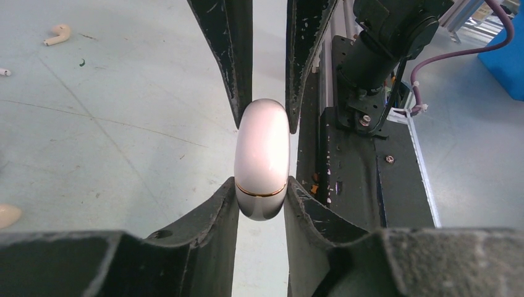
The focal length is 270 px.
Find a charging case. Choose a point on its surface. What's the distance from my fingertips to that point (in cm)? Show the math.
Where the fingertips would meet: at (259, 180), depth ~ 14.9 cm
Charging case: at (262, 158), depth ~ 10.3 cm
Forward = object depth - fingertip depth = 10.3 - 14.9 = -4.6 cm
Right of the fingertips ~ 0.2 cm
Down from the fingertips ~ -1.4 cm
Total distance = sqrt(forward**2 + right**2 + down**2) = sqrt((-4.6)**2 + 0.2**2 + (-1.4)**2) = 4.8 cm
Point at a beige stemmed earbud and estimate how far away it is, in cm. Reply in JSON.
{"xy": [59, 34], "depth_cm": 29.9}
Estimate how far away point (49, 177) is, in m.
0.214
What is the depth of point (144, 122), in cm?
26.5
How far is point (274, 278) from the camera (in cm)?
21.3
